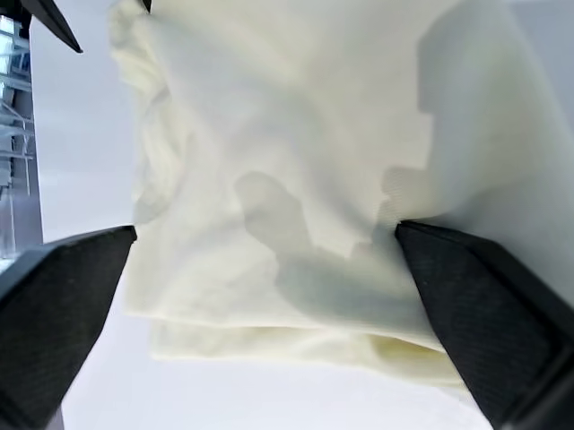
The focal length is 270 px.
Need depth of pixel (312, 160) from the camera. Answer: Depth: 4.1 inches.
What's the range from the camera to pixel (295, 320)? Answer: 4.0 inches, roughly.
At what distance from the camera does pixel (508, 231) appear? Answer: Somewhere near 2.9 inches.
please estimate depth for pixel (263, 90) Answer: Looks like 4.5 inches.
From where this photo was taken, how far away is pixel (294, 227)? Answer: Depth: 4.1 inches.
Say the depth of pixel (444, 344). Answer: Maybe 2.8 inches.
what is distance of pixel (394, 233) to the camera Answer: I'd say 3.5 inches.
